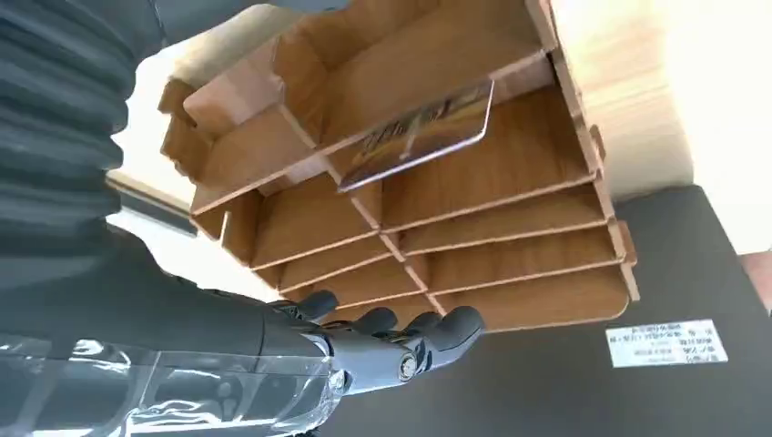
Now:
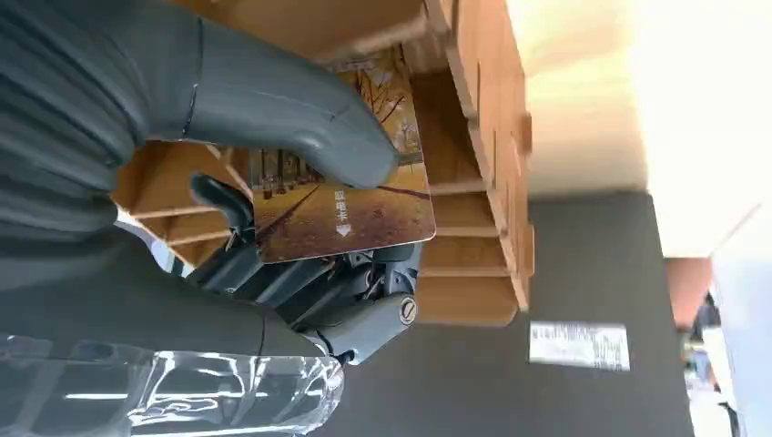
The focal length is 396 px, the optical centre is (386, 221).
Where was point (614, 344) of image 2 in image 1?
[702, 337]
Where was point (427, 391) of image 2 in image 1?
[509, 412]
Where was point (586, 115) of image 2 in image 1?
[629, 112]
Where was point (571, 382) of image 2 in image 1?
[665, 383]
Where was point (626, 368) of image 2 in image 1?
[723, 358]
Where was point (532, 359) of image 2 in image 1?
[615, 363]
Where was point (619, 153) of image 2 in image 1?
[664, 148]
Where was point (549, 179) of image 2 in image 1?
hidden
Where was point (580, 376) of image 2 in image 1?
[673, 375]
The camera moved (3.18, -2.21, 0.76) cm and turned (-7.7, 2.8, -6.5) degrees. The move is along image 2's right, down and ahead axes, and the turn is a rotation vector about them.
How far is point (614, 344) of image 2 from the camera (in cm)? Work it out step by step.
In image 1: (702, 337)
Lens distortion: small
With the camera's turn undone = (702, 337) rotated by (7.7, -2.8, 6.5) degrees = (651, 309)
Shift in x = 651 - 614 = 37 px
Pixels from centre = 651 - 386 = 265 px
Depth = (focal length × move right - pixels from centre × move ahead) / shift = (396 × 3.18 - 265 × 0.76) / 37 = (1259.28 - 201.4) / 37 = 1057.88 / 37 = 28.6 cm
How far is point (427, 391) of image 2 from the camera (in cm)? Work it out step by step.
In image 1: (509, 412)
Lens distortion: small
With the camera's turn undone = (509, 412) rotated by (7.7, -2.8, 6.5) degrees = (464, 359)
Shift in x = 464 - 427 = 37 px
Pixels from centre = 464 - 386 = 78 px
Depth = (focal length × move right - pixels from centre × move ahead) / shift = (396 × 3.18 - 78 × 0.76) / 37 = (1259.28 - 59.28) / 37 = 1200 / 37 = 32.4 cm
